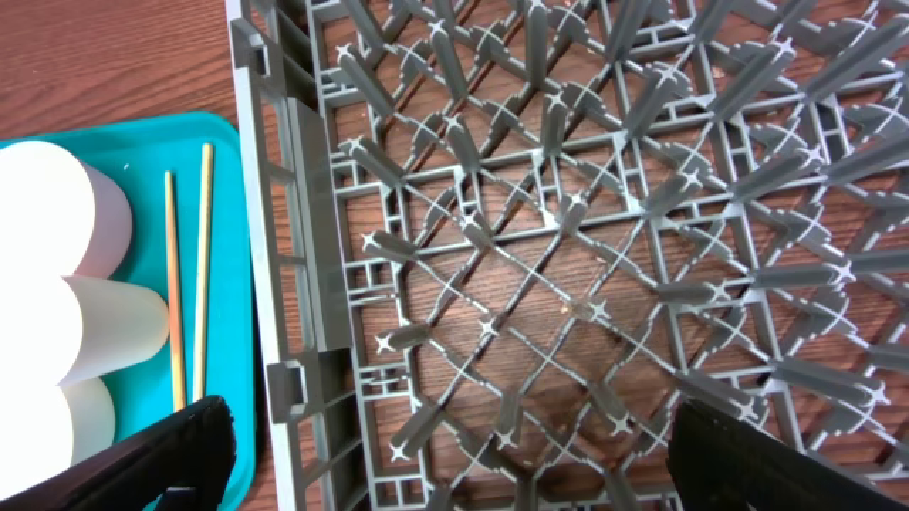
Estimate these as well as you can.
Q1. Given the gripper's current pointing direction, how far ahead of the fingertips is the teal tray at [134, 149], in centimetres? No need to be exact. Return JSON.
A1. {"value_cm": 31}

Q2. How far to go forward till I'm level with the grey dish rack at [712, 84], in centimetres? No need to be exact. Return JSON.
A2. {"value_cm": 23}

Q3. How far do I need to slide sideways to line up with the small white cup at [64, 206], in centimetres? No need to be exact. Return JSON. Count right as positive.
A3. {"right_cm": -28}

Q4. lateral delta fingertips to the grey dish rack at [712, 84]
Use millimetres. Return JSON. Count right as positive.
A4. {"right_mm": 162}

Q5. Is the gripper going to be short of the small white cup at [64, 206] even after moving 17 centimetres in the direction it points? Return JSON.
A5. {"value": true}

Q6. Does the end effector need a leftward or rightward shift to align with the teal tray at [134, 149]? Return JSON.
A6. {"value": "left"}

